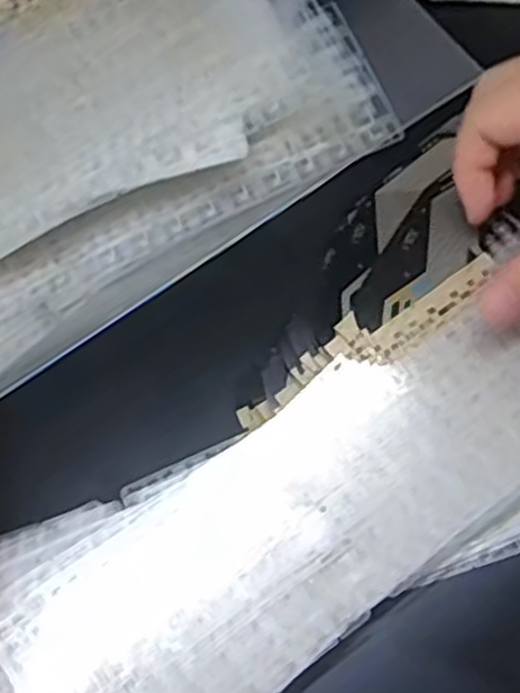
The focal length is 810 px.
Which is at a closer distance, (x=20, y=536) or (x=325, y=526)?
(x=325, y=526)

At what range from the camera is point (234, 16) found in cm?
37.4

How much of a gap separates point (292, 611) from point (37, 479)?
0.134m

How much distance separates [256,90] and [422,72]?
135mm

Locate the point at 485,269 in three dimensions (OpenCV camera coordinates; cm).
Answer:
(9.5, -3.1, 34.4)

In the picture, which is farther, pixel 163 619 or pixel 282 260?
pixel 282 260

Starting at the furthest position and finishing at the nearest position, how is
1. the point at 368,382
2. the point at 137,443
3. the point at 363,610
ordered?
the point at 137,443 → the point at 368,382 → the point at 363,610

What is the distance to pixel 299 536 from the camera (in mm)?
307

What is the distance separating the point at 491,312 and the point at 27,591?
215mm

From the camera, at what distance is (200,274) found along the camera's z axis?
15.92 inches

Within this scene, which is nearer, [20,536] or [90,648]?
[90,648]

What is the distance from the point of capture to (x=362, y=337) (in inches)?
13.08

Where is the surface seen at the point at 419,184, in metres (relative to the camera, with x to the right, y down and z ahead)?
(0.071, -0.070, 0.373)

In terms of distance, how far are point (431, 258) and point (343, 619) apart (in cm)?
15.4

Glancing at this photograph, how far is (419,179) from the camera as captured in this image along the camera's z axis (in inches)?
14.76

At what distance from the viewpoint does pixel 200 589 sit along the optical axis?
30.6 cm

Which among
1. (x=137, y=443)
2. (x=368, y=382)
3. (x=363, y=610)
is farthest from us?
(x=137, y=443)

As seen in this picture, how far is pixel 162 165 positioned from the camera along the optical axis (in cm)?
36.2

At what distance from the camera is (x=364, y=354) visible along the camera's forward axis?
33.0cm

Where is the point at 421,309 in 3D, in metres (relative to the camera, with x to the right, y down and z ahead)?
(0.067, -0.014, 0.336)

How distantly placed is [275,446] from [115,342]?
0.109 meters

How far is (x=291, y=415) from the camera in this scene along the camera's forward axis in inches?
12.88

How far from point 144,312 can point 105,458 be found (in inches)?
2.95
